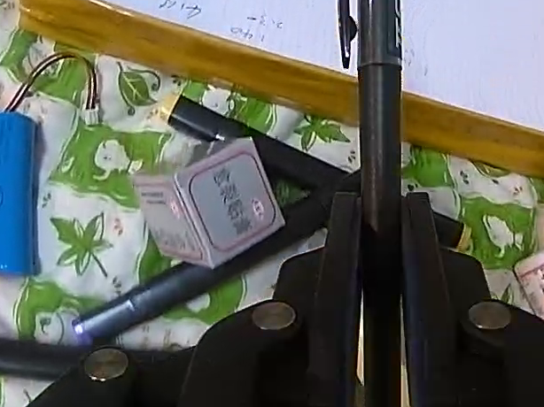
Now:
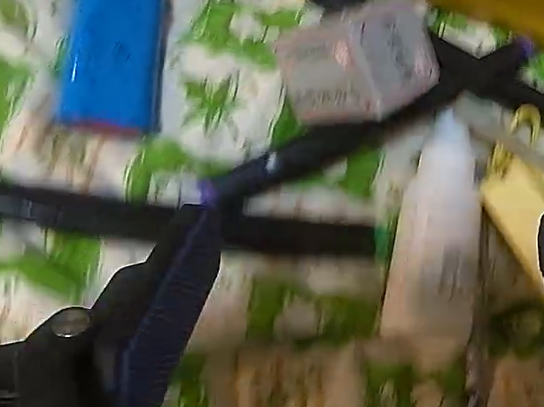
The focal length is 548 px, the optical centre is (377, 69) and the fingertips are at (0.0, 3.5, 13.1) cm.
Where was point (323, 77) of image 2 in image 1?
[170, 230]
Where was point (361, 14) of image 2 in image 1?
[194, 167]
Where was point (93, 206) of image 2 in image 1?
out of view
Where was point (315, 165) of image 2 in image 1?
[177, 302]
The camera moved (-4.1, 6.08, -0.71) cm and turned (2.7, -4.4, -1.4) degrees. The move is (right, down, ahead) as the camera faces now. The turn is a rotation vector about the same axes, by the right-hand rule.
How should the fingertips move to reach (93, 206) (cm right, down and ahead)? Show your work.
Same point in image 1: out of view, so can't triangulate
Estimated depth ≈ 15.2 cm
Right of the camera ≈ -8.9 cm
Down from the camera ≈ 4.3 cm
From the fingertips = (right, down, depth) - fingertips = (-8.9, 4.3, 15.2) - (0.0, 3.5, 13.1) = (-8.9, 0.8, 2.1) cm
Is that point where the fingertips would close? no
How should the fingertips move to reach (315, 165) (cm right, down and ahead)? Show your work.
Same point in image 1: (177, 302)
Lens distortion: too large to triangulate
Estimated depth ≈ 19.1 cm
Right of the camera = (x - centre x) × depth / focal length = (315 - 377) × 19.1 / 548 = -2.2 cm
Down from the camera = (y - centre y) × depth / focal length = (165 - 69) × 19.1 / 548 = 3.3 cm
From the fingertips = (right, down, depth) - fingertips = (-2.2, 3.3, 19.1) - (0.0, 3.5, 13.1) = (-2.2, -0.2, 6.0) cm
Is that point where the fingertips would close? no
